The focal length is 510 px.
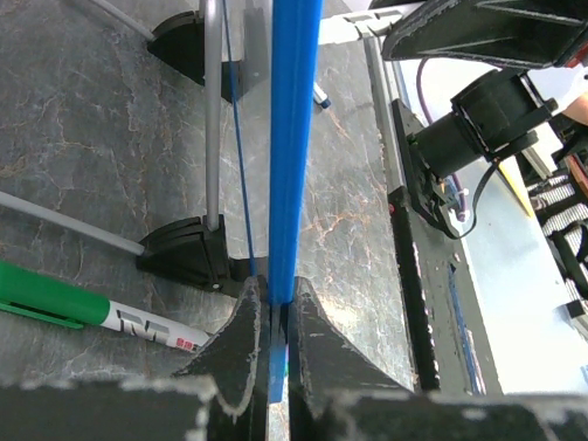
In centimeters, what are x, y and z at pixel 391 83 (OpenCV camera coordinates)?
(13.3, -18.8, 69.8)

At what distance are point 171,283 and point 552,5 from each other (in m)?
0.198

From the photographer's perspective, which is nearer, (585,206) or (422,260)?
(422,260)

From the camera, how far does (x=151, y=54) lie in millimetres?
303

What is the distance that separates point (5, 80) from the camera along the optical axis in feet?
0.701

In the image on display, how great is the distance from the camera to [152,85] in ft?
0.953

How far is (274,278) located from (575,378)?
2.414ft

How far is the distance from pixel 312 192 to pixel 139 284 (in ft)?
0.603

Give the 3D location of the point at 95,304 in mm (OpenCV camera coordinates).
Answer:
(-73, 31, 184)

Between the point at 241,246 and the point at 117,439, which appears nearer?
the point at 117,439

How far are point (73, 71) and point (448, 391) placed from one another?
1.085 feet

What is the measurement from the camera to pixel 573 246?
3.368 metres

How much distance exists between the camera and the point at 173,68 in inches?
12.40

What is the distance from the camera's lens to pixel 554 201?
3334 mm

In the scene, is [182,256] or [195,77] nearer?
[182,256]

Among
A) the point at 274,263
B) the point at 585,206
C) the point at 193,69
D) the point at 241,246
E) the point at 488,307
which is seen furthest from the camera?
the point at 585,206

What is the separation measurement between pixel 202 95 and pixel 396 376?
0.741ft

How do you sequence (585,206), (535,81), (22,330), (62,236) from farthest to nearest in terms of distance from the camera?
1. (585,206)
2. (535,81)
3. (62,236)
4. (22,330)

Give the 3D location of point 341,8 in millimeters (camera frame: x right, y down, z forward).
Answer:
(67, -295, 707)

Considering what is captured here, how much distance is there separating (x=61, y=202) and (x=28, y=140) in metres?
0.030

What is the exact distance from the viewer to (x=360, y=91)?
58.1 centimetres

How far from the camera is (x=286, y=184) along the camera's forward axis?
86mm

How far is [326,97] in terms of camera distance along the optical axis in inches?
18.48
